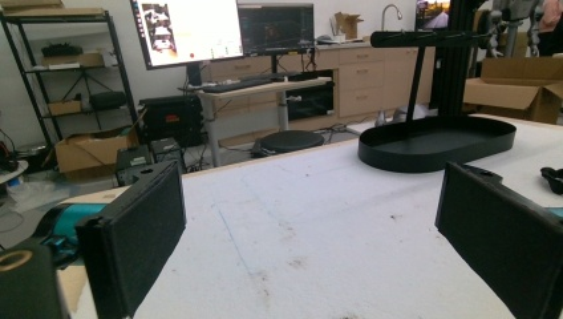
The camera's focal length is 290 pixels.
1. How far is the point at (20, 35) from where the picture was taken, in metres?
2.41 metres
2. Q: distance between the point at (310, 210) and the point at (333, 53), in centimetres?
276 centimetres
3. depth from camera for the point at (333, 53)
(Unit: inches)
112 inches
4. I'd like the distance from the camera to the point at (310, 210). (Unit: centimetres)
35 centimetres
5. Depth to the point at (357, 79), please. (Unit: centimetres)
301 centimetres
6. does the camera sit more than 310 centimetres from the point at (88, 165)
No
